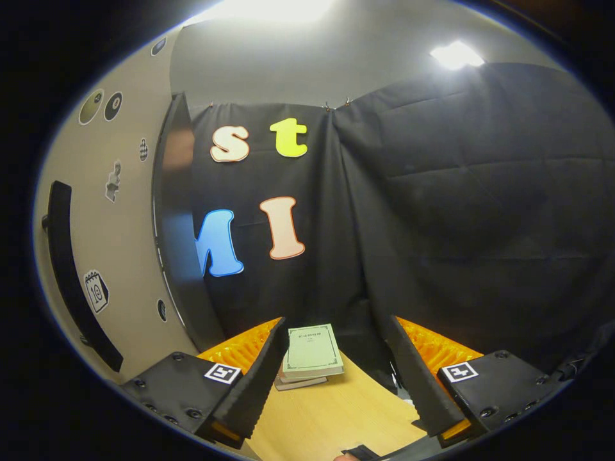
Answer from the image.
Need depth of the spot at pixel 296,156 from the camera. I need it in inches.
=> About 37.0 inches.
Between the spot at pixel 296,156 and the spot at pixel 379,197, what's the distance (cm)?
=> About 46.4 centimeters.
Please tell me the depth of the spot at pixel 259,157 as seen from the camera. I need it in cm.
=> About 89.1 centimeters.
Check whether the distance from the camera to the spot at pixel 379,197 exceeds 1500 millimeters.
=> No.
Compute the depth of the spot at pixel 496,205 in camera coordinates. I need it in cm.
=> About 42.6 centimeters.
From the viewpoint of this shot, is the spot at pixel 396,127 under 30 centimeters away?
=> No.
